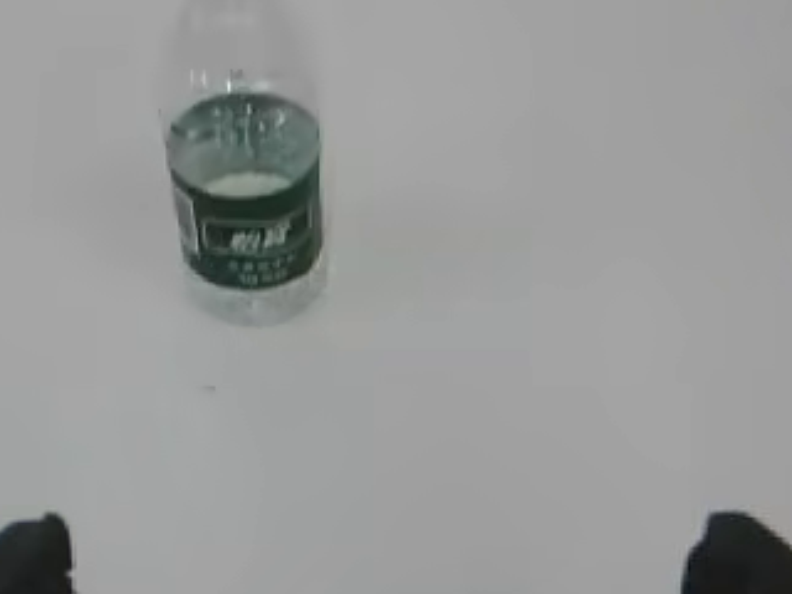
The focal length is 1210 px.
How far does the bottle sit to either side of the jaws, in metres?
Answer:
Left: 0.040 m
